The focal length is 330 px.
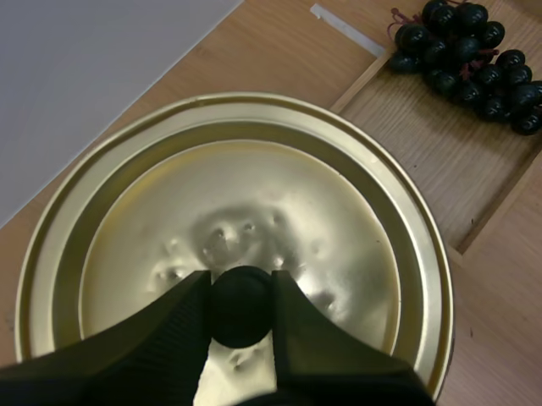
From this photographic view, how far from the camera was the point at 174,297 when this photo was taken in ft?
0.310

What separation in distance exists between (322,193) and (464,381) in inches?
8.37

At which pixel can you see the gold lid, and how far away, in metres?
(254, 194), 0.143 metres

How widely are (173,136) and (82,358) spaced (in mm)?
98

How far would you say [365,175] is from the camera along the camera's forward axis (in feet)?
0.458

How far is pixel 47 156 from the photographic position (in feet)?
0.955

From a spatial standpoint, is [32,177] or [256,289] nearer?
[256,289]

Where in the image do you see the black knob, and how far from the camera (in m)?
(240, 315), 0.113 m

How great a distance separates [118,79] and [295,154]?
0.246m

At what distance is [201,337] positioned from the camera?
0.106 meters

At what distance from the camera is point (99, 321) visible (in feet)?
0.438

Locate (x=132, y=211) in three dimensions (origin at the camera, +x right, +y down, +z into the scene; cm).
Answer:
(-6.2, 0.4, 14.0)

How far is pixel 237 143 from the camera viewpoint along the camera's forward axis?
145 millimetres

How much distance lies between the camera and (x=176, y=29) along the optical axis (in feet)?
1.045

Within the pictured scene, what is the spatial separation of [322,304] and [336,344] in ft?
0.242

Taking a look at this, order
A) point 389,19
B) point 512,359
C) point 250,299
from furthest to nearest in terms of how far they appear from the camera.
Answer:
point 389,19 > point 512,359 > point 250,299

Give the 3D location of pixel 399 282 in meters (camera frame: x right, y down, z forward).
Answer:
(0.053, 0.035, 0.141)

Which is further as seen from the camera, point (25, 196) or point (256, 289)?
point (25, 196)

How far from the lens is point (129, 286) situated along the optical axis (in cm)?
13.6
